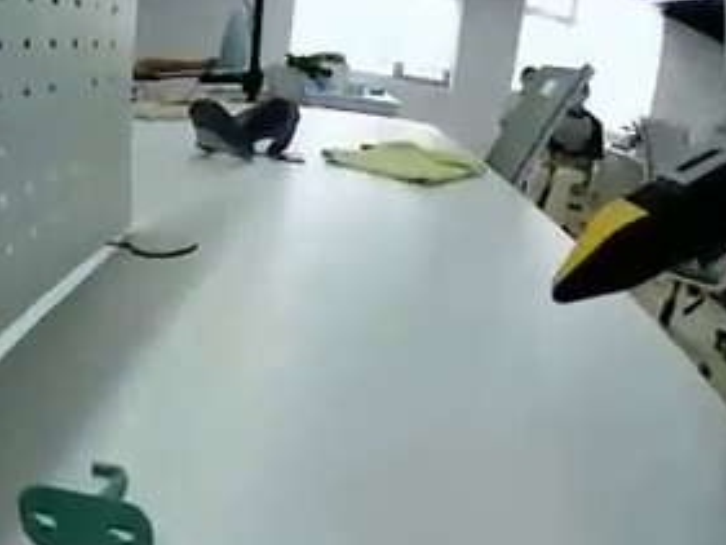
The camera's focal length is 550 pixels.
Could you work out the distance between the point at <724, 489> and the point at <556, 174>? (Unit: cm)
399.4

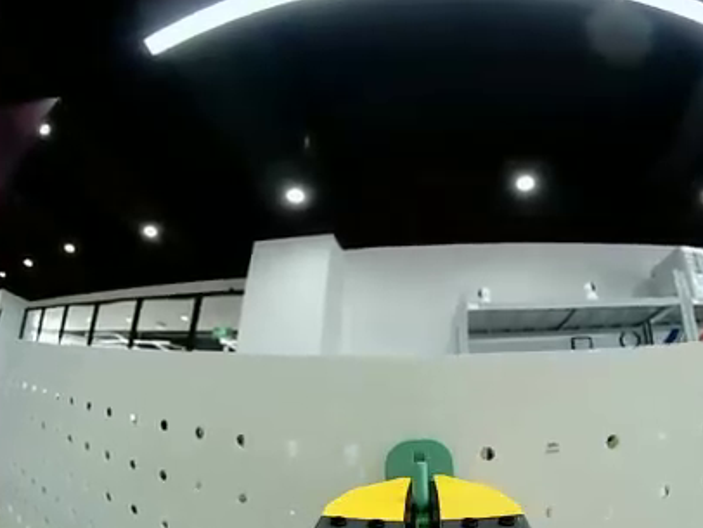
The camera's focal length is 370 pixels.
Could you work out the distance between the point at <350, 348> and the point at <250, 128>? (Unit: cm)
176.5

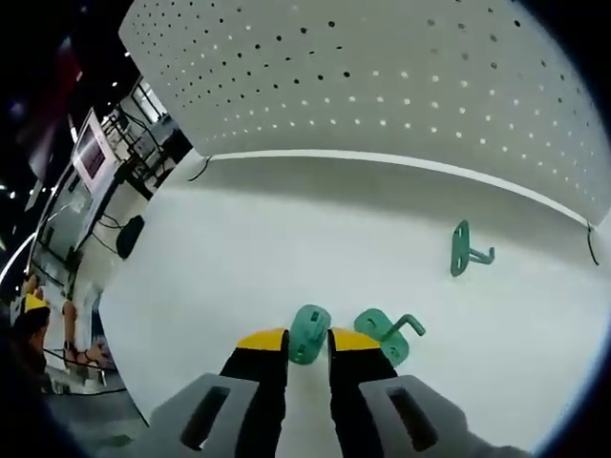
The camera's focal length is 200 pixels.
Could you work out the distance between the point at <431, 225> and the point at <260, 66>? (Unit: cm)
22.4

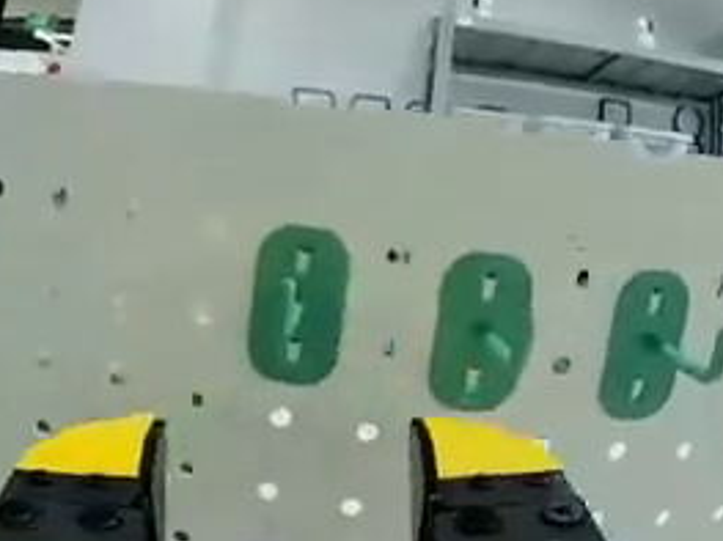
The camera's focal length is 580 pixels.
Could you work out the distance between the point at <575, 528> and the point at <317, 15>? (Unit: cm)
272.1

